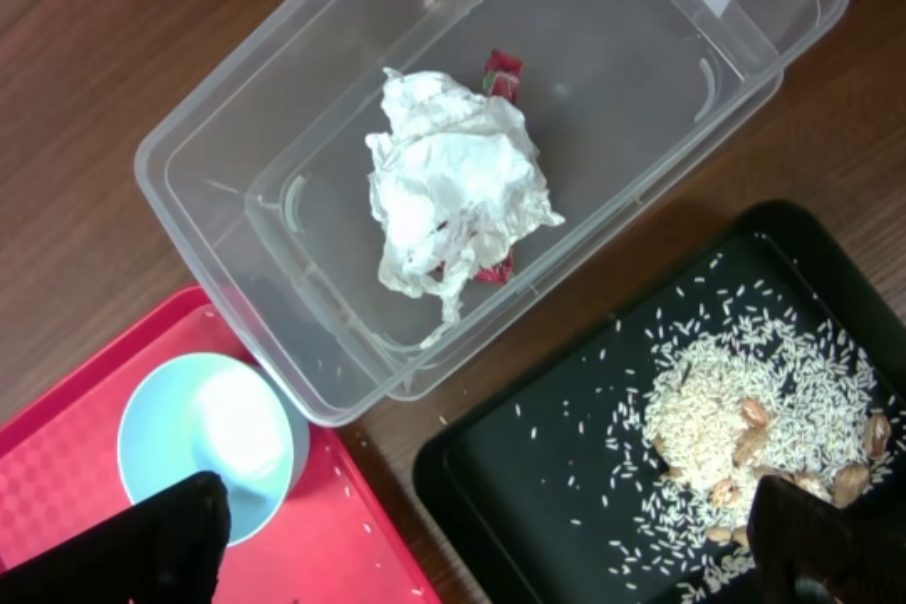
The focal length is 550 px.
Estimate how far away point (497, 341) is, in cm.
35.5
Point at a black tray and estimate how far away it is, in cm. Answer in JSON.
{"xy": [499, 497], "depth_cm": 35.0}
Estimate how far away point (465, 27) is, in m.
0.362
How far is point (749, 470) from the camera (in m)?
0.324
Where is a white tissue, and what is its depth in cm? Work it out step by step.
Location: (457, 178)
Edge pixels: (377, 219), (533, 159)
Span in pixels = √((533 − 377)² + (219 − 159)²) = 167 px
Actual span ≈ 9.9 cm
Distance from the camera = focal length × actual span / span in pixels = 550 × 9.9 / 167 = 32.6 cm
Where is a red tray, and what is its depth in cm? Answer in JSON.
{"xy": [41, 489], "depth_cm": 40.0}
